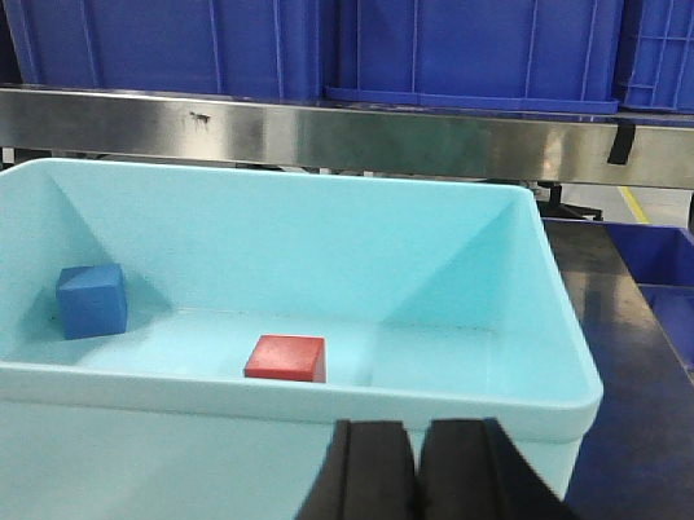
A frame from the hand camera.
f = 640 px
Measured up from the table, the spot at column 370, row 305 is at 16 millimetres.
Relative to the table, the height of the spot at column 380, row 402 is 97 millimetres.
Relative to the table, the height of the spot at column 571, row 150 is 76 millimetres.
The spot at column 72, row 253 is 42 millimetres above the table.
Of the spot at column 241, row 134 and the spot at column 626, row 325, the spot at column 241, row 134 is higher.
